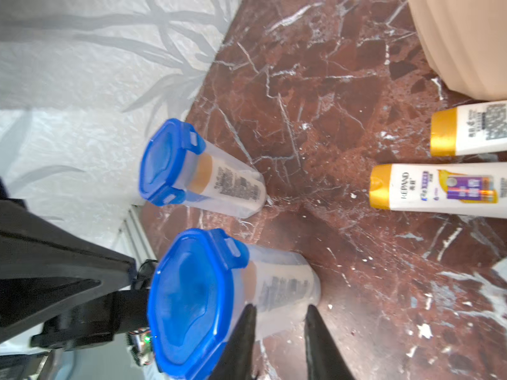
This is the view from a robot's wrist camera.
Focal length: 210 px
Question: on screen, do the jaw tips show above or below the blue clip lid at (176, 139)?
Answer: below

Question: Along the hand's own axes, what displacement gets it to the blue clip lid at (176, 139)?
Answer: left by 10.3 cm, up by 3.6 cm, forward by 14.8 cm

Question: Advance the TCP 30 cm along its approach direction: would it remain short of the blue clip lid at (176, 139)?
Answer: no

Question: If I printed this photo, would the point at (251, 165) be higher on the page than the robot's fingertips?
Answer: yes

